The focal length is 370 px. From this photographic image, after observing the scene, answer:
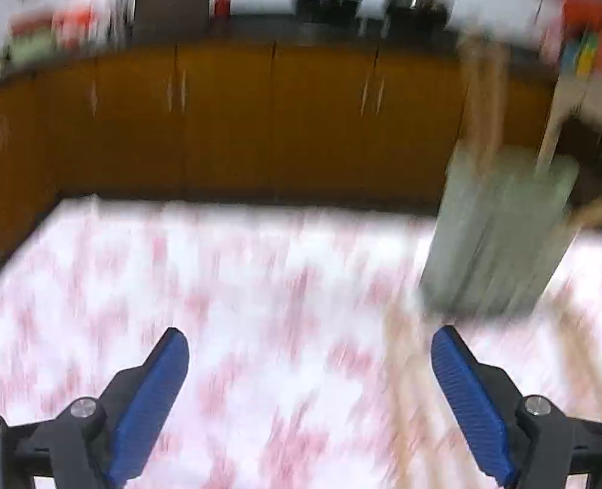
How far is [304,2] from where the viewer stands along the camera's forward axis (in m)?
1.277

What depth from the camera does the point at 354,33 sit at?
1.264 m

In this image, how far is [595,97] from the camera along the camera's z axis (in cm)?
90.0

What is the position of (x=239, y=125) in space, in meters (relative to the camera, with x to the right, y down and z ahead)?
(-0.247, -0.473, 1.398)

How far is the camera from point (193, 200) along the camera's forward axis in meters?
1.629

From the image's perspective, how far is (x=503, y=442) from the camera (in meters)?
0.063

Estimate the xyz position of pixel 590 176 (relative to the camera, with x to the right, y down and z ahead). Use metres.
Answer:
(1.166, -0.272, 1.130)

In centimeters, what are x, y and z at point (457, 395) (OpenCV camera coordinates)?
(4.5, 4.4, 9.2)

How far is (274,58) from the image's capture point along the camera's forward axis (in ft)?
4.040

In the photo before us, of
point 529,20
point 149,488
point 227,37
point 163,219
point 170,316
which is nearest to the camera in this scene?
point 149,488

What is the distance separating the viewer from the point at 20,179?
1288mm

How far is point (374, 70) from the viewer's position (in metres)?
1.242

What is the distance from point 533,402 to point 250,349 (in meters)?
0.256

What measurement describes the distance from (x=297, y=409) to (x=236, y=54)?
4.255 feet

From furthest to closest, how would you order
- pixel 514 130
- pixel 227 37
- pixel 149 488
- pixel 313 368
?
1. pixel 514 130
2. pixel 227 37
3. pixel 313 368
4. pixel 149 488

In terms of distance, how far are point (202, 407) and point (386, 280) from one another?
0.727 ft

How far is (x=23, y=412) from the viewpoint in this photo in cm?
21.8

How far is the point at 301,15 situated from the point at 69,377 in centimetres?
173.9

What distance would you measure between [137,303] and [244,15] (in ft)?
5.769

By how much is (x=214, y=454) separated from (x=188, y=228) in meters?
0.278

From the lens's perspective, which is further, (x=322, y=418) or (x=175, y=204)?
(x=175, y=204)

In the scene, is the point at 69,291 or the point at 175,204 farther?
the point at 175,204

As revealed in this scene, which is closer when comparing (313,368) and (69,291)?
(313,368)
